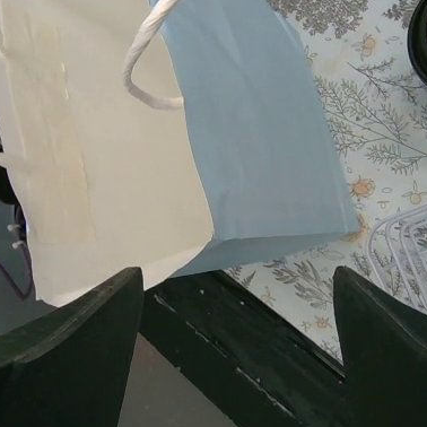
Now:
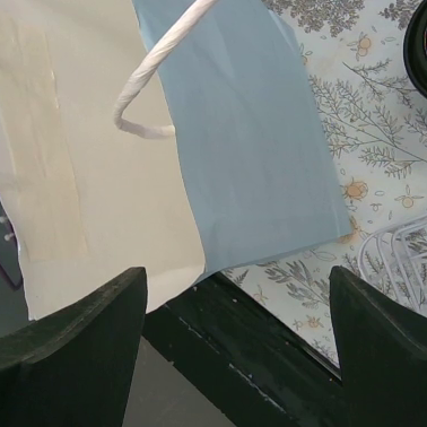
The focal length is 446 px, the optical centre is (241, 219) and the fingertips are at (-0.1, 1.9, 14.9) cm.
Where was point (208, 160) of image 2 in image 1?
[216, 134]
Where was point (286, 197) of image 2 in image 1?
[293, 182]
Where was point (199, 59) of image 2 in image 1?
[205, 37]
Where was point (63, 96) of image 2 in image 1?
[73, 88]
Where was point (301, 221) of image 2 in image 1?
[308, 209]
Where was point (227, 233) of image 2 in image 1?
[235, 204]
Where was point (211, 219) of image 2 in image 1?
[220, 189]
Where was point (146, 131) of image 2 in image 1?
[154, 101]
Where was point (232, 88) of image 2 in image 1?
[239, 71]
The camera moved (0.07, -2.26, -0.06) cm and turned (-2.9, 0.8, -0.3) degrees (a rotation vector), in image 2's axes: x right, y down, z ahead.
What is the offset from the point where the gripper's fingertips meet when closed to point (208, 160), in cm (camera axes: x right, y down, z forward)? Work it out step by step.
Same point in image 1: (216, 134)
Lens distortion: small
Corrected for the turn = (216, 134) rotated by (2.9, -0.8, 0.3) degrees = (210, 110)
Shift in y = 110 - 160 = -50 px
Pixels from centre = 110 - 219 = -109 px
Depth = (focal length * move down - pixels from centre * move ahead) / shift = (446 * (-2.26) - (-109) * (-0.06)) / (-50) = (-1007.96 - 6.54) / (-50) = -1014.5 / (-50) = 20.3 cm
Right of the camera = (x - centre x) * depth / focal length = (208 - 241) * 20.3 / 446 = -1.5 cm
Down from the camera = (y - centre y) * depth / focal length = (160 - 219) * 20.3 / 446 = -2.7 cm
Offset = (right, down, depth) - fingertips = (-1.5, -2.7, 20.3) - (-0.1, 1.9, 14.9) = (-1.4, -4.6, 5.4) cm
Would the fingertips close on that exact spot? no
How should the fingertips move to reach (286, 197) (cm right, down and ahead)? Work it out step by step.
Same point in image 1: (293, 182)
Lens distortion: small
Corrected for the turn = (293, 182) rotated by (2.9, -0.8, 0.3) degrees = (287, 159)
Shift in y = 159 - 197 = -38 px
Pixels from centre = 159 - 219 = -60 px
Depth = (focal length * move down - pixels from centre * move ahead) / shift = (446 * (-2.26) - (-60) * (-0.06)) / (-38) = (-1007.96 - 3.6) / (-38) = -1011.56 / (-38) = 26.6 cm
Right of the camera = (x - centre x) * depth / focal length = (286 - 241) * 26.6 / 446 = 2.7 cm
Down from the camera = (y - centre y) * depth / focal length = (197 - 219) * 26.6 / 446 = -1.3 cm
Offset = (right, down, depth) - fingertips = (2.7, -1.3, 26.6) - (-0.1, 1.9, 14.9) = (2.8, -3.2, 11.7) cm
Would the fingertips close on that exact spot? no
